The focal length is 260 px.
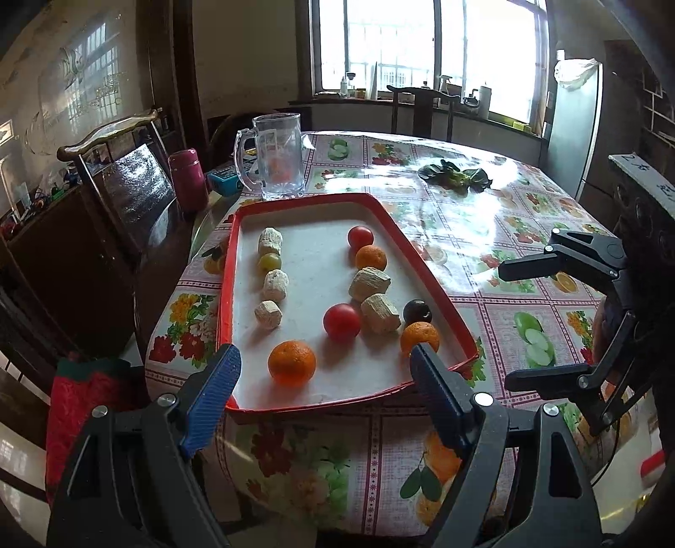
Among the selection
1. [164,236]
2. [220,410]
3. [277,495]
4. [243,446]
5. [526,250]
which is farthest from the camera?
[164,236]

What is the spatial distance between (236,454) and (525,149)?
218.5cm

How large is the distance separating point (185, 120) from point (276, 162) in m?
1.607

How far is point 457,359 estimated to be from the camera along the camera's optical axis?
7.94 inches

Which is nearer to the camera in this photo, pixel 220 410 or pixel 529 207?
pixel 220 410

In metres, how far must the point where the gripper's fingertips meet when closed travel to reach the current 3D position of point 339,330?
0.084

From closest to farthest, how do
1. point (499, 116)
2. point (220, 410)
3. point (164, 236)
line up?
1. point (220, 410)
2. point (164, 236)
3. point (499, 116)

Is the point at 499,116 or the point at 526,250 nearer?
the point at 526,250

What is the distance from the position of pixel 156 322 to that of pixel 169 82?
5.292 feet

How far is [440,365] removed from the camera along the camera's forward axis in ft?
0.303

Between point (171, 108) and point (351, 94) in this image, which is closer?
point (171, 108)

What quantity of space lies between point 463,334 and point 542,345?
0.401 ft

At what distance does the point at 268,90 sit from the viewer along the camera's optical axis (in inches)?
56.11

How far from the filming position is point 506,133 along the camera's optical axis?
1286mm

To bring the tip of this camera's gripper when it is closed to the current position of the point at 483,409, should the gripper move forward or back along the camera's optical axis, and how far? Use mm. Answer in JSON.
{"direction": "back", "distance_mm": 67}

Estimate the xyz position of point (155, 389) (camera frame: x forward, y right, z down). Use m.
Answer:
(0.203, -0.170, 0.114)

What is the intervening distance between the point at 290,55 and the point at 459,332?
6.153 feet

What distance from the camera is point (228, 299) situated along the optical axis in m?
0.241

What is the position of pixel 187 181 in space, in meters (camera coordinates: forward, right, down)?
(0.460, -0.282, -0.197)

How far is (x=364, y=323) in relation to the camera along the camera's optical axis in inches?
9.50

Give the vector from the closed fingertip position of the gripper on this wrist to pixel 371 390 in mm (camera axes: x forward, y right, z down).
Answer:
(62, 38, 57)

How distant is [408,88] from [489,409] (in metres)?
1.719

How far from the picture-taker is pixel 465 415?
0.211 ft

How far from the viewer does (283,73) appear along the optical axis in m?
1.341

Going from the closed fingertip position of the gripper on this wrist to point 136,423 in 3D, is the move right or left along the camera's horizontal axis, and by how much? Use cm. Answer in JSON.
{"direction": "left", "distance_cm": 6.0}

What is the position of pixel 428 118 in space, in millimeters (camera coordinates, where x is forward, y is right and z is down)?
(1299, 642, -980)

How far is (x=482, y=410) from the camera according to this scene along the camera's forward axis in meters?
0.063
